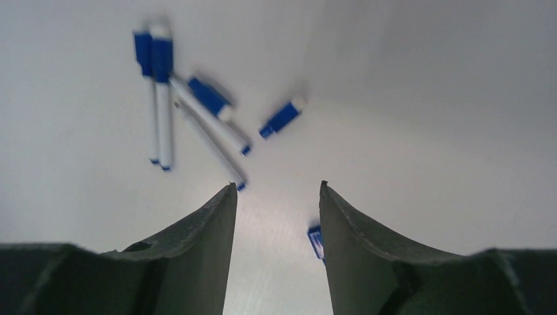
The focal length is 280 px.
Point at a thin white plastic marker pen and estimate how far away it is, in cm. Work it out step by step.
Location: (196, 129)
Edges: (175, 102), (244, 188)
Span in pixels = √((244 − 175)² + (188 − 102)²) = 110 px
Real span ≈ 8.8 cm
Distance = focal length × real span ÷ span in pixels = 280 × 8.8 ÷ 110 = 22.4 cm
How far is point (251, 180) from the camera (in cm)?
23.2
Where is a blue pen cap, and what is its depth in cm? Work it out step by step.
Location: (142, 36)
Edges: (142, 30), (147, 75)
Span in pixels = √((147 − 142)² + (75 − 30)²) = 45 px
Real span ≈ 3.3 cm
Distance = focal length × real span ÷ span in pixels = 280 × 3.3 ÷ 45 = 20.5 cm
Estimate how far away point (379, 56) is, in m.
0.19
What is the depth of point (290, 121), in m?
0.20
